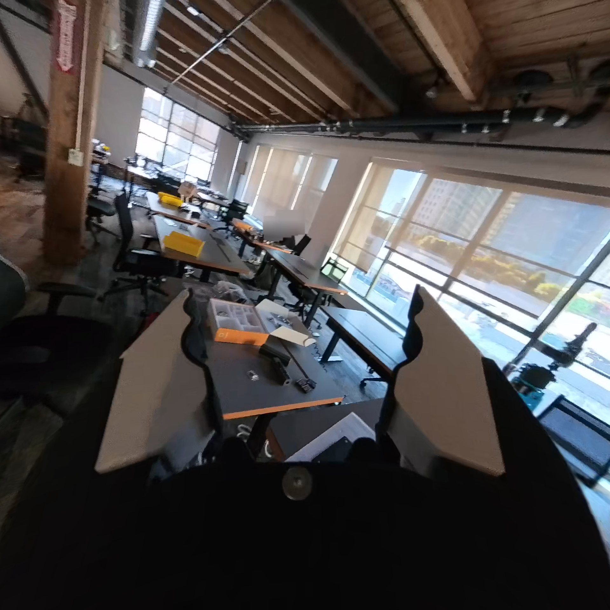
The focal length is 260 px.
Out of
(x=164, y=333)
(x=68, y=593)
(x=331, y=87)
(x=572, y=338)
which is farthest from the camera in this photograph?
(x=331, y=87)

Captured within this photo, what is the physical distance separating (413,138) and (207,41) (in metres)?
4.01

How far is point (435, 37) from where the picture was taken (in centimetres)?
216.5

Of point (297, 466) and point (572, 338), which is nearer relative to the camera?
point (297, 466)

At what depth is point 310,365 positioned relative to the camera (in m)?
1.53

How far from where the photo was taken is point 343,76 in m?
3.88

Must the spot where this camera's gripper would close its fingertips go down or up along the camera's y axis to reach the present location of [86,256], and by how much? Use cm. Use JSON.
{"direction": "up", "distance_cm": 56.1}

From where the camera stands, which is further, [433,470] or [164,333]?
[164,333]

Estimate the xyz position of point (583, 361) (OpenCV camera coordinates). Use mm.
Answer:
(2980, 606, 2735)

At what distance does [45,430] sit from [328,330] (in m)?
3.11

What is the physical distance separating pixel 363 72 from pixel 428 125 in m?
1.02

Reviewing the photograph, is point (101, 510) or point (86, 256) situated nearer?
point (101, 510)

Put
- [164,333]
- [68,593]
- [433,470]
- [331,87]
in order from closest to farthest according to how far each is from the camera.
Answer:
[68,593] < [433,470] < [164,333] < [331,87]

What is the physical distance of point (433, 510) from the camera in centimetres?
4.6

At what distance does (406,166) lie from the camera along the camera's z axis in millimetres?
4323

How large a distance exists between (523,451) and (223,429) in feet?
6.35

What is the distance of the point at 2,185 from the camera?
4010mm

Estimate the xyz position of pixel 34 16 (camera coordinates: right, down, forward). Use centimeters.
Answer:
(-487.0, -520.1, 460.7)

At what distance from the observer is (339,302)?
4735mm

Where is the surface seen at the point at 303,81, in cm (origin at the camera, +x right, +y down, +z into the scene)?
(-2.9, -374.0, 428.9)

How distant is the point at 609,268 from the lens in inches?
104.01

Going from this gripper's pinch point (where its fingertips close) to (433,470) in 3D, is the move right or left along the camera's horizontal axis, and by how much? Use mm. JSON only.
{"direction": "right", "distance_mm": 31}

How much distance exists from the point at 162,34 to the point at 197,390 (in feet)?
22.32

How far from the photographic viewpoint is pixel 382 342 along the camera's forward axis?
2.44 meters

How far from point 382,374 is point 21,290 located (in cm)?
220.9

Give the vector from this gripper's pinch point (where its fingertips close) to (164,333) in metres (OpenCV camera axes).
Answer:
(-0.052, 0.025, -0.058)

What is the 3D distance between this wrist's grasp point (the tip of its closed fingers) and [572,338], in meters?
3.98
